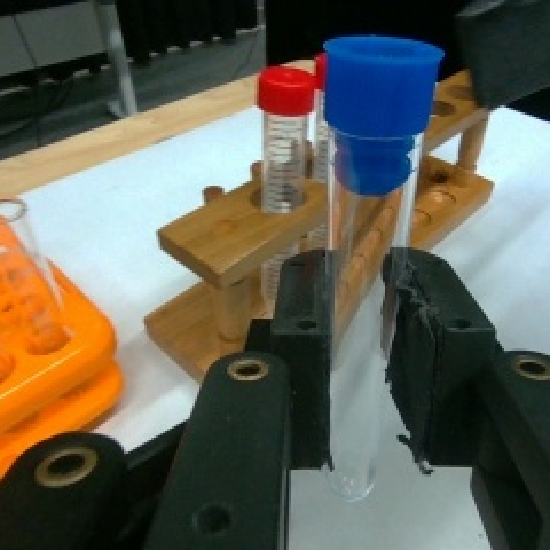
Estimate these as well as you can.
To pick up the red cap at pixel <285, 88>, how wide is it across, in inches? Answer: roughly 0.7in
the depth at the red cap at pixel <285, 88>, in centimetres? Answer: Roughly 16.8cm.
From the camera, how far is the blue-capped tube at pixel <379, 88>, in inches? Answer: The depth is 2.2in.
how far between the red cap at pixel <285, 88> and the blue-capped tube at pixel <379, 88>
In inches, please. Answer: roughly 4.8in
